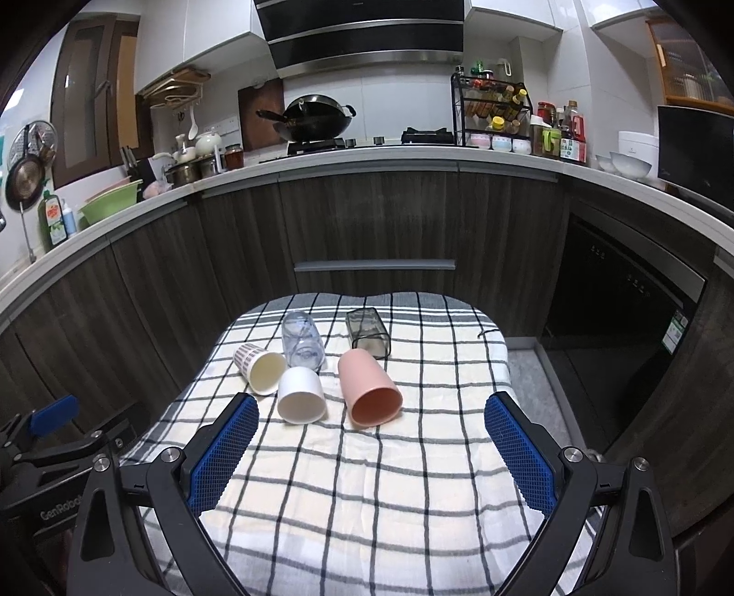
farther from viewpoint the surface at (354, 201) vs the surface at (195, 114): The surface at (195, 114)
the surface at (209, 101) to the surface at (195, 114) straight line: 11 cm
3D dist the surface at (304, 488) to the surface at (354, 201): 81 cm
